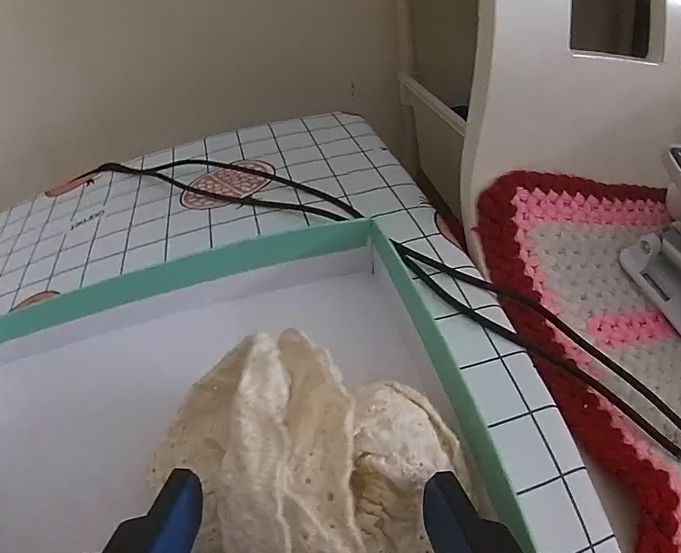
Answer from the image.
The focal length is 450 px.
### Who's farther from the camera here, the surface at column 395, row 34 or the surface at column 255, row 498?
The surface at column 395, row 34.

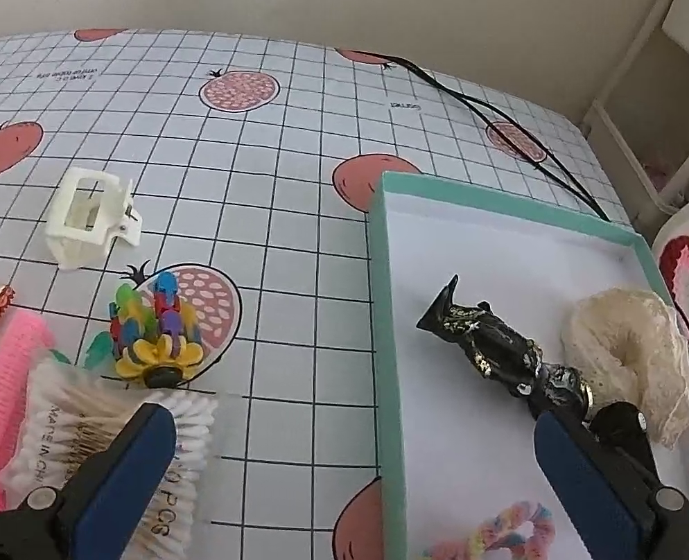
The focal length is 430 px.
### Who's farther from the camera here, the surface at column 589, row 371 or the surface at column 286, row 105?
The surface at column 286, row 105.

